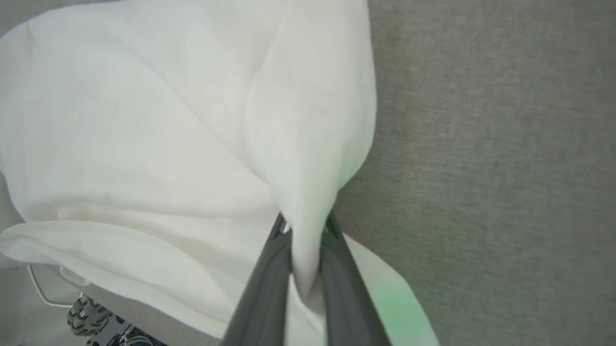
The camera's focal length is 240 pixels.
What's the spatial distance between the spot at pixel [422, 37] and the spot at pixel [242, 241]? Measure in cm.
14.9
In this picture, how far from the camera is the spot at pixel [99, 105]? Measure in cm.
16.9
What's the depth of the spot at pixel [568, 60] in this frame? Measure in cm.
10.4
